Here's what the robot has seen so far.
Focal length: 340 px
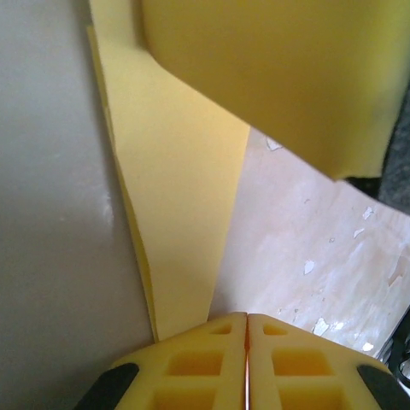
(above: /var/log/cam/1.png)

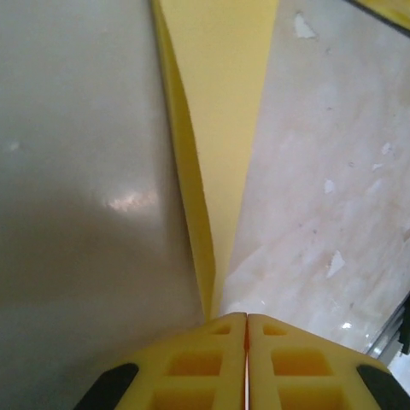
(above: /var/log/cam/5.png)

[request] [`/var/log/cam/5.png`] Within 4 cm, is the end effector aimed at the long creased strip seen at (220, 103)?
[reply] No.
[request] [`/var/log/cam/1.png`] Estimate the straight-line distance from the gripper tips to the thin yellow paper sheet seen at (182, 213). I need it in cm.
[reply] 4.3
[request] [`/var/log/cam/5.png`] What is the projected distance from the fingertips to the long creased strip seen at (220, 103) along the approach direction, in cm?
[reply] 0.5
